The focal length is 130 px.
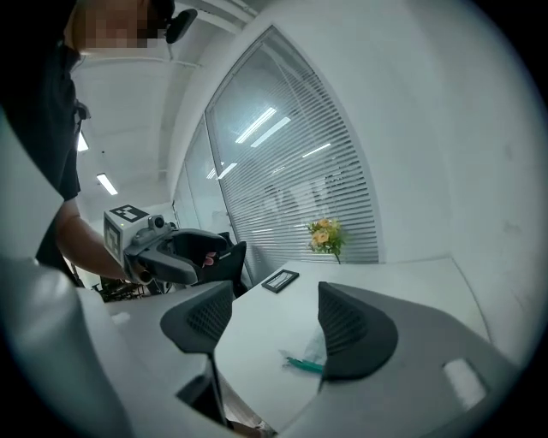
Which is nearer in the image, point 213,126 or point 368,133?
point 368,133

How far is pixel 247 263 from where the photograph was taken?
1211 millimetres

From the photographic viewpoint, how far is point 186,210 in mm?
2340

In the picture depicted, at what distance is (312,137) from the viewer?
0.550 meters

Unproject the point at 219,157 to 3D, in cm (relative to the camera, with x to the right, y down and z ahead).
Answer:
(-51.0, -56.6, 110.0)

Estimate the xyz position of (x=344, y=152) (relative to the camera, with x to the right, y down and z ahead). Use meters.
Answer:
(0.302, -0.280, 0.479)

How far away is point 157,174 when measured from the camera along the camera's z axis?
3050 millimetres

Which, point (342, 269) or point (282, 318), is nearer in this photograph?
point (282, 318)

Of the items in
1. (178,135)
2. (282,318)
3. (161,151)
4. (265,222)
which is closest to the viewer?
(282,318)

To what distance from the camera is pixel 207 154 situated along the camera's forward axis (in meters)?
1.228

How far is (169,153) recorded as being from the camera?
7.931 feet

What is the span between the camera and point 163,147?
7.503 ft

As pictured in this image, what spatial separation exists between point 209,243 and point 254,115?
901 mm

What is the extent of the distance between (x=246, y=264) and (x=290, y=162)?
39.96 inches

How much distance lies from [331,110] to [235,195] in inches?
35.24

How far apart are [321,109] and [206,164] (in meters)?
1.271

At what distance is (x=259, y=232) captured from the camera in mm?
988

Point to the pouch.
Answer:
[314,352]
